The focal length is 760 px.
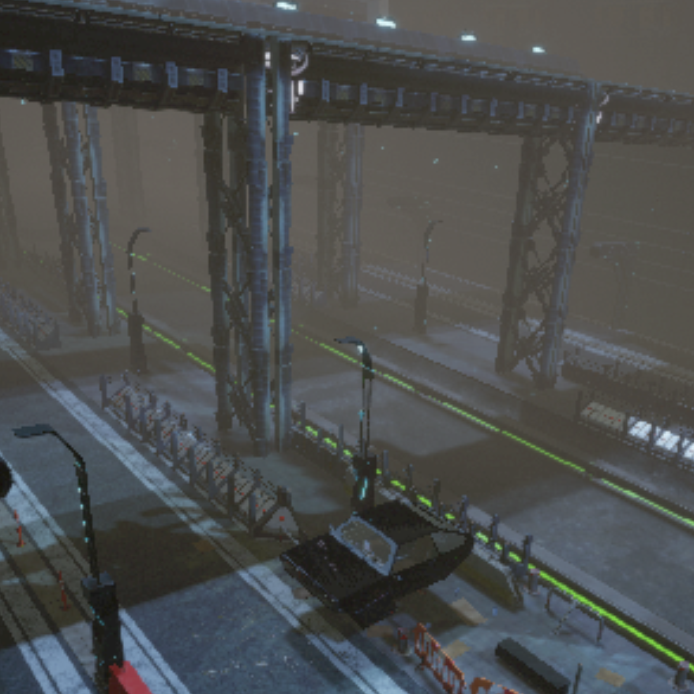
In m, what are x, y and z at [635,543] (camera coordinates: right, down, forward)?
(9.21, 6.24, 22.54)

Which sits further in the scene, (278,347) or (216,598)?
(278,347)

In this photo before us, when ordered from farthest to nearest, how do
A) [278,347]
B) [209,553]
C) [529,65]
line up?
[529,65]
[278,347]
[209,553]

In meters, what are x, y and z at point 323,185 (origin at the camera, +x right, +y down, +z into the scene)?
(-1.02, -8.43, 44.84)

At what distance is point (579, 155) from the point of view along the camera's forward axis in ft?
98.9

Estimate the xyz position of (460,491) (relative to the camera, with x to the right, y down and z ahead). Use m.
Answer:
(4.00, 5.10, 25.69)

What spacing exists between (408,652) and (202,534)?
721 cm

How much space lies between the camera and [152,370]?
33056 millimetres

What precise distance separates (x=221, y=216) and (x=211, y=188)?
2.79 feet

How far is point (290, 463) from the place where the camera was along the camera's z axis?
24926 mm

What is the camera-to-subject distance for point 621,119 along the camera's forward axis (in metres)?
31.1

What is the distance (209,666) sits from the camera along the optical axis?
15.3m

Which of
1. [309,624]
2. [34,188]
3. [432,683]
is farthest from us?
[34,188]

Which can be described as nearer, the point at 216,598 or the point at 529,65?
the point at 216,598

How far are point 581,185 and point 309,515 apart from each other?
17.7 m

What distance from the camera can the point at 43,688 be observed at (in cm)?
1469

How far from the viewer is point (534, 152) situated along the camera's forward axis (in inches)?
1260

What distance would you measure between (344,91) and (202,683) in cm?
1682

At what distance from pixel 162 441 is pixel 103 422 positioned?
3.62 meters

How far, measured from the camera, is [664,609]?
19129 millimetres

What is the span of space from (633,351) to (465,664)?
28.2 m

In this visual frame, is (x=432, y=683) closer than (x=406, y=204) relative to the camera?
Yes

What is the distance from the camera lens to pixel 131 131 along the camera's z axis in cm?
6661
